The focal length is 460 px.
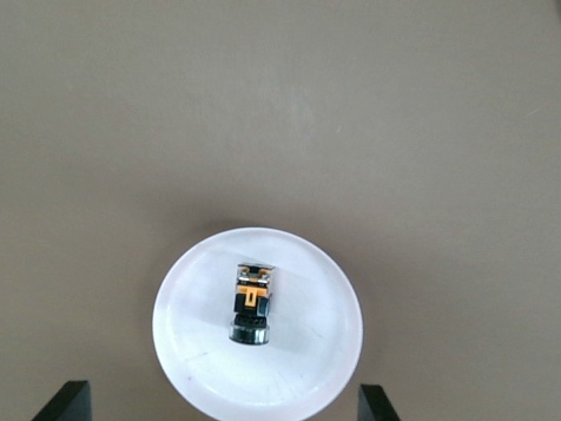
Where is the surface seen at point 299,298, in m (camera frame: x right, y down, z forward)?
(0.017, 0.078, 0.403)

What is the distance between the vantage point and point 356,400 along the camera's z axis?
1.373 ft

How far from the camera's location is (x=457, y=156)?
39.6 centimetres

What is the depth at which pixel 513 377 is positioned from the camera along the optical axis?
413mm

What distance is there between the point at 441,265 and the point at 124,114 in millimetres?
310

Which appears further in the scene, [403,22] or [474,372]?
[474,372]

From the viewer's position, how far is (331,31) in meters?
0.389

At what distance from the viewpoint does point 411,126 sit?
395mm

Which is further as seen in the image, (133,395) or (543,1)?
(133,395)

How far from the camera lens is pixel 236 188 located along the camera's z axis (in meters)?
0.404

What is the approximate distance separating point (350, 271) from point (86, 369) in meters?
0.269

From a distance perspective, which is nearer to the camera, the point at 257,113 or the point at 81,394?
the point at 81,394

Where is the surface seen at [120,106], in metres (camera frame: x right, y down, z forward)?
(-0.141, -0.092, 0.400)

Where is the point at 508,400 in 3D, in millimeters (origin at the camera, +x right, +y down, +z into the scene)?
(207, 173, 415)

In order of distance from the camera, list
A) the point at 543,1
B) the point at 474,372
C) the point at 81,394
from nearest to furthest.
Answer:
the point at 81,394 < the point at 543,1 < the point at 474,372

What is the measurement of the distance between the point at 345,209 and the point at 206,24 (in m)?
0.198

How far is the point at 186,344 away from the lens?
41.1cm

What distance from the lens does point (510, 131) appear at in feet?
1.289

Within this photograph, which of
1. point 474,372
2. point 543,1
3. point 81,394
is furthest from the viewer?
point 474,372

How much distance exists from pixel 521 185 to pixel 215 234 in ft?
0.878

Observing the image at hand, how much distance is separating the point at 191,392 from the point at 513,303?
300 millimetres

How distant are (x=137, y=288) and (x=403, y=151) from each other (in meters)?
0.268

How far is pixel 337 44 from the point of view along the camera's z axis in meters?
0.390
